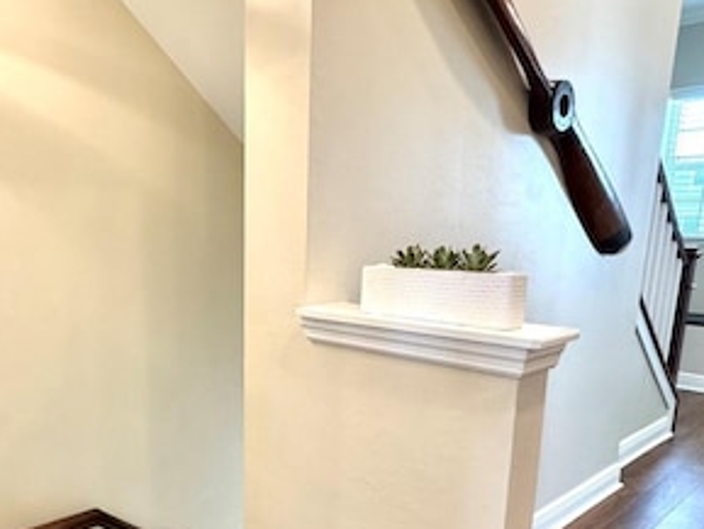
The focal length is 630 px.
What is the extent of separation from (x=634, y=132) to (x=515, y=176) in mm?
947

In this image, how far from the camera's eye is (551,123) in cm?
207

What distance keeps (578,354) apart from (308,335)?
1.50 m

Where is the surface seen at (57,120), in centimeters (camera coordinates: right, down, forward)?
(-101, -48, 212)

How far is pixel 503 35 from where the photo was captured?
191 cm

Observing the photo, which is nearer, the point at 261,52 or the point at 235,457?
the point at 261,52

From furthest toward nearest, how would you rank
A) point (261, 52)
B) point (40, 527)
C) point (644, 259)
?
point (644, 259) > point (40, 527) > point (261, 52)

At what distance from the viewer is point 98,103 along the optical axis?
223cm

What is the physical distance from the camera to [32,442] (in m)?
2.08

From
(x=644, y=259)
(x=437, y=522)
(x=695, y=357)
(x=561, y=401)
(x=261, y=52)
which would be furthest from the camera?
(x=695, y=357)

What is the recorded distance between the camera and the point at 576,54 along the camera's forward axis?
93.7 inches

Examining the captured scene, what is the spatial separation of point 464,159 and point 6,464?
180 cm

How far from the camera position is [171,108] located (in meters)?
2.46

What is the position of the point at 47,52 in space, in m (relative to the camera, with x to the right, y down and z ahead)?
(-1.02, -0.69, 2.09)

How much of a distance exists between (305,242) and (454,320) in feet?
1.23

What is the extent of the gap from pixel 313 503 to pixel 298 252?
0.60 m

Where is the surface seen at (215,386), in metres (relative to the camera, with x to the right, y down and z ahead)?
(-0.62, 0.55, 2.72)

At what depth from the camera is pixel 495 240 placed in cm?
205

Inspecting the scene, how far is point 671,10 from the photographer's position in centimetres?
295

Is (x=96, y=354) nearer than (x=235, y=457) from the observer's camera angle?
Yes

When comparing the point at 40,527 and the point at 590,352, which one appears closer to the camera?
the point at 40,527

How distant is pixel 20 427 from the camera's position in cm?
205

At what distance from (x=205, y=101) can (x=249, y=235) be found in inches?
48.6
